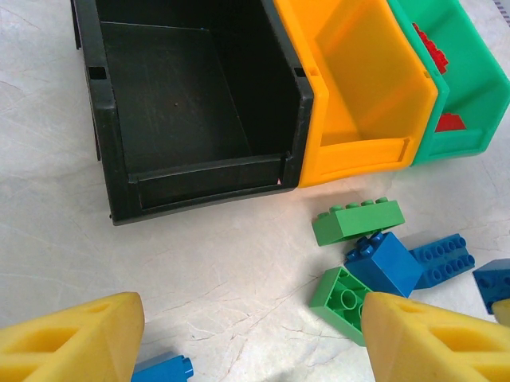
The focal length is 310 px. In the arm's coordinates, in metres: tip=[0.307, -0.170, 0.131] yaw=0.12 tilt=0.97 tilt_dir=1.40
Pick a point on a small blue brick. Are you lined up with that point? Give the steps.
Small blue brick: at (163, 370)
Where the gripper would land, going straight down: (180, 328)
Error right in the image ≈ -0.010 m
Error up in the image ≈ -0.021 m
Image right, in the arm's axes = (cos(yaw), sin(yaw)) = (cos(0.12), sin(0.12)) = (0.993, 0.120)
Image up, in the arm's axes = (-sin(yaw), cos(yaw)) = (-0.120, 0.993)
Move = error right · image right + error up · image up = -0.010 · (0.993, 0.120) + (-0.021) · (-0.120, 0.993) = (-0.007, -0.022) m
Goal = tip + move = (0.307, -0.170) + (-0.007, -0.022) = (0.300, -0.192) m
Length of the move = √((-0.007)² + (-0.022)²) = 0.023 m
Lined up (within 0.02 m)? 0.023 ≥ 0.02, so no
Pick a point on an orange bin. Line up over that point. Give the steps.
Orange bin: at (362, 151)
Where the gripper would land, going straight down: (180, 328)
Error right in the image ≈ 0.116 m
Error up in the image ≈ 0.122 m
Image right, in the arm's axes = (cos(yaw), sin(yaw)) = (cos(0.12), sin(0.12)) = (0.993, 0.120)
Image up, in the arm's axes = (-sin(yaw), cos(yaw)) = (-0.120, 0.993)
Move = error right · image right + error up · image up = 0.116 · (0.993, 0.120) + 0.122 · (-0.120, 0.993) = (0.101, 0.135) m
Goal = tip + move = (0.307, -0.170) + (0.101, 0.135) = (0.408, -0.035) m
Length of the move = √(0.101² + 0.135²) = 0.169 m
Lined up already (within 0.02 m)? 0.169 ≥ 0.02, so no
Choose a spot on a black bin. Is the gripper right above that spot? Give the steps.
Black bin: at (199, 171)
Where the gripper would land, going straight down: (180, 328)
Error right in the image ≈ -0.005 m, after correcting for the viewing angle (in raw pixels, the point is right of the landing spot)
Error up in the image ≈ 0.080 m
Image right, in the arm's axes = (cos(yaw), sin(yaw)) = (cos(0.12), sin(0.12)) = (0.993, 0.120)
Image up, in the arm's axes = (-sin(yaw), cos(yaw)) = (-0.120, 0.993)
Move = error right · image right + error up · image up = -0.005 · (0.993, 0.120) + 0.080 · (-0.120, 0.993) = (-0.015, 0.079) m
Goal = tip + move = (0.307, -0.170) + (-0.015, 0.079) = (0.292, -0.091) m
Length of the move = √((-0.015)² + 0.079²) = 0.080 m
Lined up (within 0.02 m)? 0.080 ≥ 0.02, so no
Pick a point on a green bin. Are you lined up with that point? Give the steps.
Green bin: at (470, 87)
Where the gripper would land, going straight down: (180, 328)
Error right in the image ≈ 0.265 m
Error up in the image ≈ 0.228 m
Image right, in the arm's axes = (cos(yaw), sin(yaw)) = (cos(0.12), sin(0.12)) = (0.993, 0.120)
Image up, in the arm's axes = (-sin(yaw), cos(yaw)) = (-0.120, 0.993)
Move = error right · image right + error up · image up = 0.265 · (0.993, 0.120) + 0.228 · (-0.120, 0.993) = (0.236, 0.258) m
Goal = tip + move = (0.307, -0.170) + (0.236, 0.258) = (0.543, 0.088) m
Length of the move = √(0.236² + 0.258²) = 0.350 m
Lined up (within 0.02 m)? 0.350 ≥ 0.02, so no
